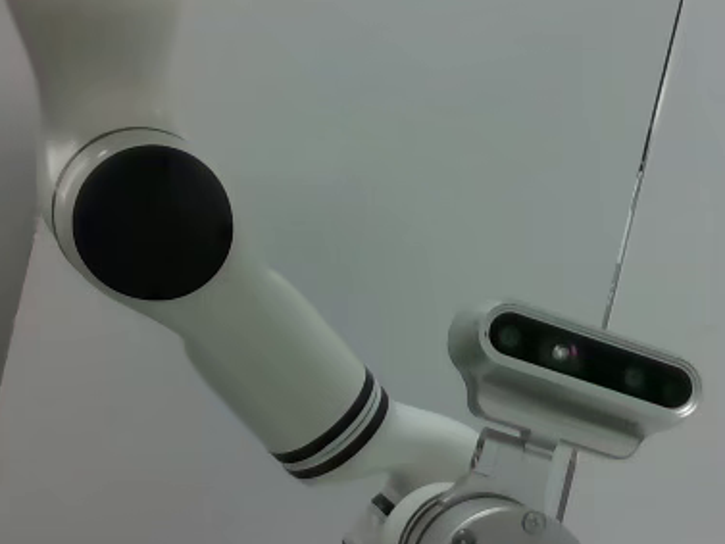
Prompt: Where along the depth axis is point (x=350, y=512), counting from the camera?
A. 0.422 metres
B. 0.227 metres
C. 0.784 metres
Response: C

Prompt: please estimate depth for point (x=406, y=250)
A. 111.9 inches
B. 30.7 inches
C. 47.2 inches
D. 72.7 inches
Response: B

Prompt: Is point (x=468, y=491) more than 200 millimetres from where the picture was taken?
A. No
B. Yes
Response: B

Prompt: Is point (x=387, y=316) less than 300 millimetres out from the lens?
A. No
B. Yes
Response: A

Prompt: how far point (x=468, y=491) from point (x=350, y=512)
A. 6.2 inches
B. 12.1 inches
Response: B

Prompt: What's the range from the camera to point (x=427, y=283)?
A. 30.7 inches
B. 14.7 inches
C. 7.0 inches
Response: A

